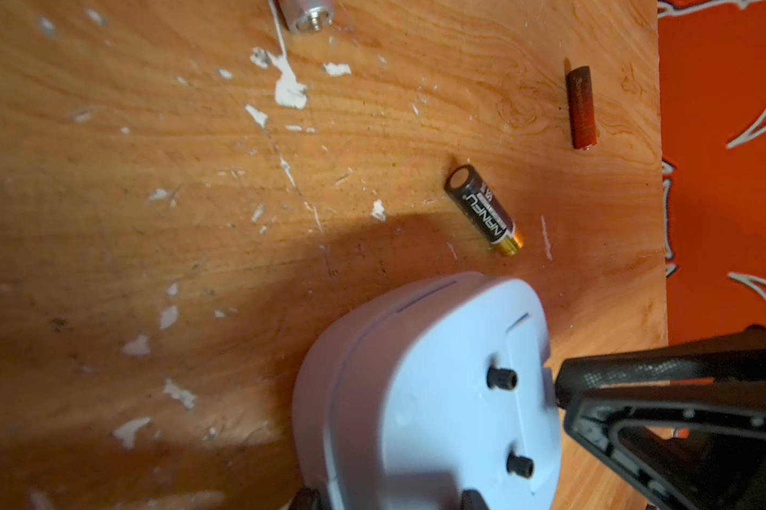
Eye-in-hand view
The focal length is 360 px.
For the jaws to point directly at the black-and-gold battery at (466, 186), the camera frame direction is up.
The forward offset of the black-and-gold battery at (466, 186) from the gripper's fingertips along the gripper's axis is 9 centimeters.
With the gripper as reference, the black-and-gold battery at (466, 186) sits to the right.
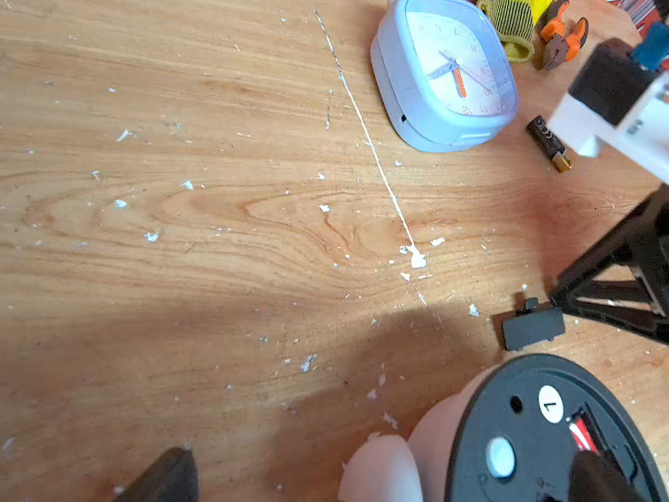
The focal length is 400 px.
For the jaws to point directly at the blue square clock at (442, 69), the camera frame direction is up.
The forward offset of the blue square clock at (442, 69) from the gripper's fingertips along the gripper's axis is 20 centimeters.
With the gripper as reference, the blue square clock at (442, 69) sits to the right.
